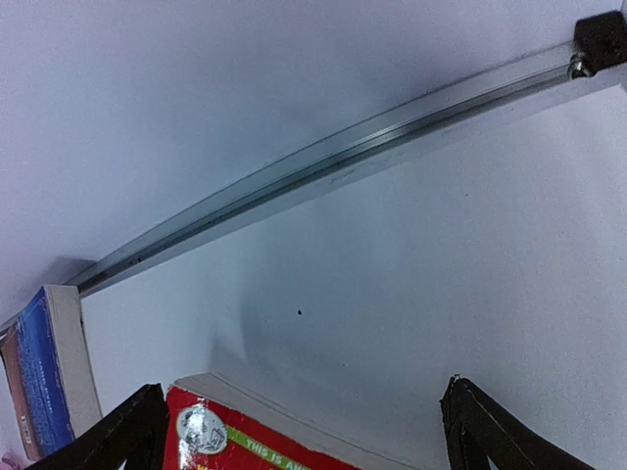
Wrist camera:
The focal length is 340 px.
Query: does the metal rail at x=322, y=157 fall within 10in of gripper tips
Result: yep
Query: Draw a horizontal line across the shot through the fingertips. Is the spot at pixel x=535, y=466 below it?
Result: yep
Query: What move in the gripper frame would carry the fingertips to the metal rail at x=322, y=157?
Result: 0.4in to the right, 2.0in up, 3.9in forward
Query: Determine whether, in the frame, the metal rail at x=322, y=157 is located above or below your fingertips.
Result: above
